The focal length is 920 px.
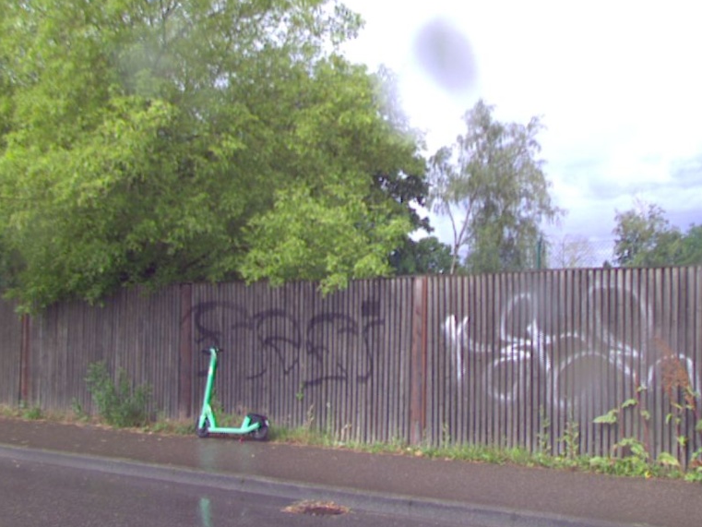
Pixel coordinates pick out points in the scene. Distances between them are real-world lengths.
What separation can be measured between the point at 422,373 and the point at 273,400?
2358mm

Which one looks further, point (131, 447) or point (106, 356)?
point (106, 356)

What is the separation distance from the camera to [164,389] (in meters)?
13.4

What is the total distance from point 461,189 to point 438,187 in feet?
8.78

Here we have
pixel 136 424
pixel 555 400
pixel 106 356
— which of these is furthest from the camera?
pixel 106 356

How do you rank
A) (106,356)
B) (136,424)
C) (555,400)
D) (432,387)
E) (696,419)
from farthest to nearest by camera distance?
1. (106,356)
2. (136,424)
3. (432,387)
4. (555,400)
5. (696,419)

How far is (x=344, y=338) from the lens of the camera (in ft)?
38.0

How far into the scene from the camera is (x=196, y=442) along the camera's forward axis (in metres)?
12.1

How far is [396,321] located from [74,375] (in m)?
6.24

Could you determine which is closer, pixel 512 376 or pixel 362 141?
pixel 512 376

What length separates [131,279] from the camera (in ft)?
44.6

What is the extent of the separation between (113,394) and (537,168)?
222 feet

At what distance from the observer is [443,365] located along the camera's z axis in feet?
35.1

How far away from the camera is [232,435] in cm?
1155

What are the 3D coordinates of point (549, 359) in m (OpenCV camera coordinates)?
(2.15, 1.01, 9.90)

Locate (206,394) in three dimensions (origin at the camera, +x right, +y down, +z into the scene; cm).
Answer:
(-188, 166, 1195)

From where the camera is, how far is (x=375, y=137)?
14.4 metres

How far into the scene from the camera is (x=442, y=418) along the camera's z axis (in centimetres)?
1063

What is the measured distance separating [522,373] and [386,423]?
1920mm

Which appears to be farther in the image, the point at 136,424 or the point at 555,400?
the point at 136,424

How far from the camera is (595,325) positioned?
380 inches

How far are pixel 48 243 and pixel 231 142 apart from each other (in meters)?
3.74

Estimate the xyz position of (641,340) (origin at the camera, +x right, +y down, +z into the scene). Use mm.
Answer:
(2954, 760, 9321)
